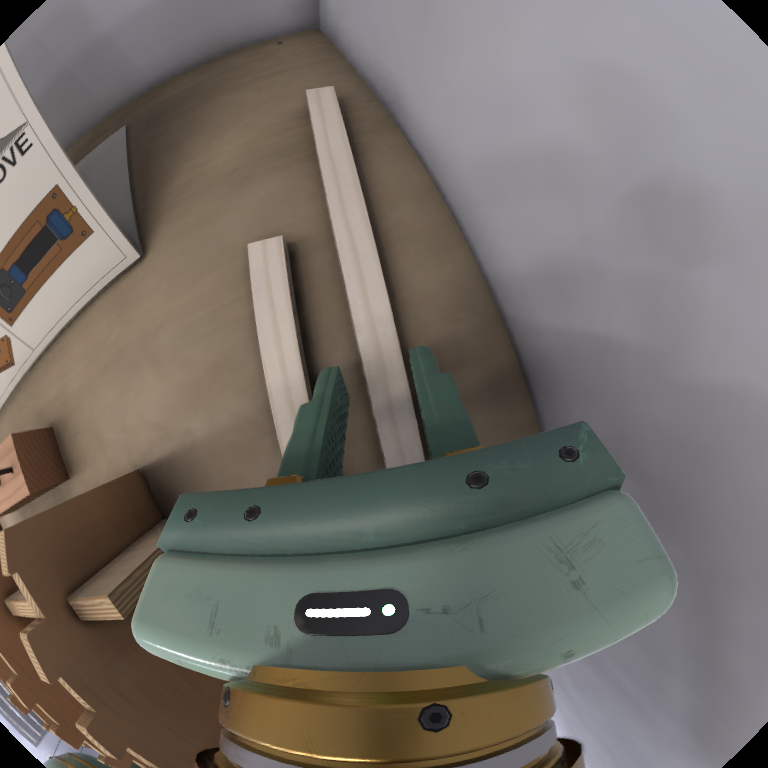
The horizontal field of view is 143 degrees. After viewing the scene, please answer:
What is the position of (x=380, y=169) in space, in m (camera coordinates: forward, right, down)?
(0.183, -0.002, -0.153)

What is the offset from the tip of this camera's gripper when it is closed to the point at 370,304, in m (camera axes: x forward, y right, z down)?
(0.013, -0.005, -0.039)

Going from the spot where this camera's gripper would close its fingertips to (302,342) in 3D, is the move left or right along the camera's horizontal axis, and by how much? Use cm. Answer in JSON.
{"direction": "left", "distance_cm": 4.6}

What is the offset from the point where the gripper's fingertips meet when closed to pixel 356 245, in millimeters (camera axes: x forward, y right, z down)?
(12, -13, -75)

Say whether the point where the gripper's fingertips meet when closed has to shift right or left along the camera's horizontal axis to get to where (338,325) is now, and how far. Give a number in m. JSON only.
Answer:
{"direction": "left", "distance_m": 0.024}

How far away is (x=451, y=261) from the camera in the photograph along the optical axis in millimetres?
189

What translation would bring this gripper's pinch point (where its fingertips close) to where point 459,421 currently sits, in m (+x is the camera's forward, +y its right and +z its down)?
(-0.060, 0.026, 0.016)

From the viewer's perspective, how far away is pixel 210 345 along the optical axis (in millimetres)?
172

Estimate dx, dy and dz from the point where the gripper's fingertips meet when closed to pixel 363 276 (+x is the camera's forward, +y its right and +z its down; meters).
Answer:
(0.012, -0.009, -0.055)

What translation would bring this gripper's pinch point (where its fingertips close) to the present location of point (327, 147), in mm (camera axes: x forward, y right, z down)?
(8, -35, -153)

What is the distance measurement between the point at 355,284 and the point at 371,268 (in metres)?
0.013

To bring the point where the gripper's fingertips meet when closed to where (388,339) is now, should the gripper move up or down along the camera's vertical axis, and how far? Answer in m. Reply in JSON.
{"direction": "up", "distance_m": 0.019}

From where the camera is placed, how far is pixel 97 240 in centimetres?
12.8

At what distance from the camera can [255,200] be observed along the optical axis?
17.4 cm

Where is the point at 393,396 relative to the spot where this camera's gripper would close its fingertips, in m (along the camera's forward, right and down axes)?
(0.015, 0.008, 0.012)

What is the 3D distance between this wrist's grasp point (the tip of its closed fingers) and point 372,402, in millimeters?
21

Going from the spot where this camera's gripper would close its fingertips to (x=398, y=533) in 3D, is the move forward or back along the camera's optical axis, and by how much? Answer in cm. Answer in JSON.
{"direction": "back", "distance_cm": 10.1}

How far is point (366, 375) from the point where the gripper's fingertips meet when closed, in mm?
15

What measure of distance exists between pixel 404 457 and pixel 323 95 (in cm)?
26.9
